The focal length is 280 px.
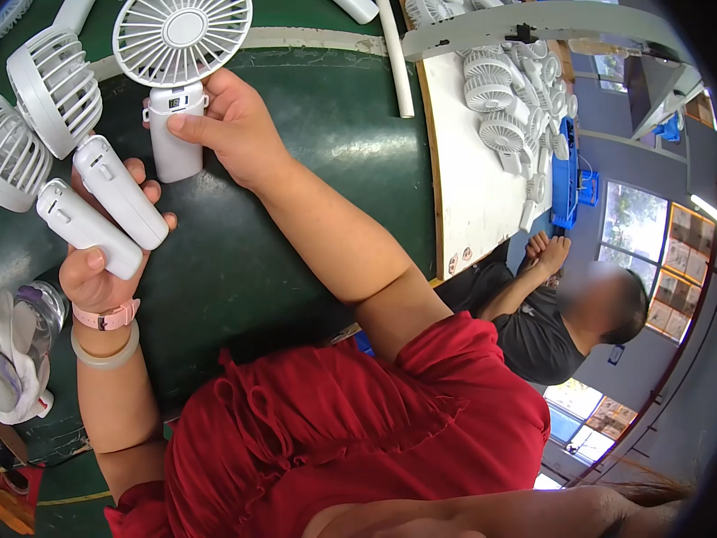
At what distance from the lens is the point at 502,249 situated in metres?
0.94

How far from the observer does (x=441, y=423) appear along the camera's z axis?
0.17 meters

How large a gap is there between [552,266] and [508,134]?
0.44 m

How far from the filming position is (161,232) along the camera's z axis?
0.16m

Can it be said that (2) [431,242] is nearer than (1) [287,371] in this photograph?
No

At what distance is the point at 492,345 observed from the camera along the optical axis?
23.6cm

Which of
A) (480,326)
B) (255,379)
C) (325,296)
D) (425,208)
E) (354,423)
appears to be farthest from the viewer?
(425,208)

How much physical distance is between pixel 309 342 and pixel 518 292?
1.962 ft

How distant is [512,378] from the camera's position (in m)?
0.20

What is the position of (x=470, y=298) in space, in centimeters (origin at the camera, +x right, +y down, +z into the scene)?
(33.8, 8.6, 78.0)

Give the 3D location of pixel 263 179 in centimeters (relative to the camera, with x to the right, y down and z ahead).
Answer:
(-7.5, -7.3, 20.3)

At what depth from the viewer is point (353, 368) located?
9.01 inches

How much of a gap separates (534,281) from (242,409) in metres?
0.77

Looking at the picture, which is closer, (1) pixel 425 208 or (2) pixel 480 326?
(2) pixel 480 326

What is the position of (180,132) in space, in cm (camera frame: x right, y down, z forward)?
(-12.1, -9.8, 14.6)

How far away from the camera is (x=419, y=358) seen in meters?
0.23

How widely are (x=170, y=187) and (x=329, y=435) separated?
0.26m

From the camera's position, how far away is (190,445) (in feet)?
0.51

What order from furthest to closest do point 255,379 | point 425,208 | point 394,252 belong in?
point 425,208 → point 394,252 → point 255,379

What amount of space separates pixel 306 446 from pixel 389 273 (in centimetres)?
20.4

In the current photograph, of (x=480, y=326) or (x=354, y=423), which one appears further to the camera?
(x=480, y=326)

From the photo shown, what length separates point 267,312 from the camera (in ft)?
1.04

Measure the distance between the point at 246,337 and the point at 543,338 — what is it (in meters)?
0.71
